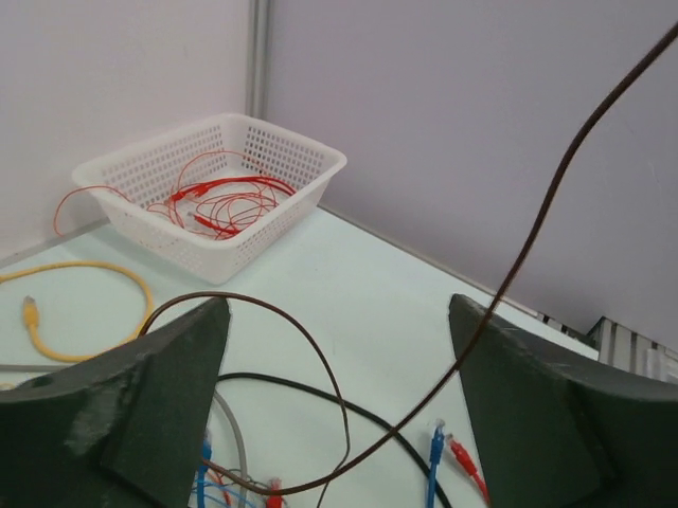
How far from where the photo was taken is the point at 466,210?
0.69 metres

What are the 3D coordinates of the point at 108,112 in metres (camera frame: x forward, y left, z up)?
(0.585, 0.334, 0.206)

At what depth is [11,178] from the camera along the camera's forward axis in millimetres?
516

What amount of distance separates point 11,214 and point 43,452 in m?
0.62

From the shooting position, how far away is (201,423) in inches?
4.78

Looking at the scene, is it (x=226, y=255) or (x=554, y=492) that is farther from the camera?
(x=226, y=255)

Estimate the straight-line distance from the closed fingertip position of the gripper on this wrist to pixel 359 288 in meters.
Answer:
0.47

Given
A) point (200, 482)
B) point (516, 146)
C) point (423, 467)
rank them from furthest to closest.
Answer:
point (516, 146)
point (423, 467)
point (200, 482)

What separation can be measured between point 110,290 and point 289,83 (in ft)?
1.57

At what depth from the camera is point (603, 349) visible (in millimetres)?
606

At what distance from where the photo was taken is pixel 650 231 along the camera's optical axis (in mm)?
567

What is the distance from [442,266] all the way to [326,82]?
0.39m

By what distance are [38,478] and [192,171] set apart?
0.72 meters

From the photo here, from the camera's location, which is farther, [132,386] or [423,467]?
[423,467]

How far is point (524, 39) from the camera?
54.0 centimetres

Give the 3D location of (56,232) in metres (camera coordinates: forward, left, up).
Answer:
(0.597, 0.416, 0.036)

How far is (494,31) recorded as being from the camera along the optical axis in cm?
55.5

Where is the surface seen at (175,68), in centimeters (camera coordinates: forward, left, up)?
(64.5, 26.3, 29.7)

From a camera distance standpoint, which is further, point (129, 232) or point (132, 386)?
point (129, 232)

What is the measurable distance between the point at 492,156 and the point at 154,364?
2.059 ft

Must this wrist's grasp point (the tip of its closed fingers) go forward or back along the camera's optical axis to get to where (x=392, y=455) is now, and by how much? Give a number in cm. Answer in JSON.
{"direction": "forward", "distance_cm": 27.5}

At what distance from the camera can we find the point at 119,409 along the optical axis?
77 millimetres

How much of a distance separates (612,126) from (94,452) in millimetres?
642

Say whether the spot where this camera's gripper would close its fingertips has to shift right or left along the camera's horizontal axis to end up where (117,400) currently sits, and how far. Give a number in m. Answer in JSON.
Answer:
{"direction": "left", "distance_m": 0.040}

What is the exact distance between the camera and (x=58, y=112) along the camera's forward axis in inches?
20.80

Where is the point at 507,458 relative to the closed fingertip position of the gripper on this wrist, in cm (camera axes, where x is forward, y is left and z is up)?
(-5.1, -4.2, -3.1)

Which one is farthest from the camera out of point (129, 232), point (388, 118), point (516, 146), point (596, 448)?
point (388, 118)
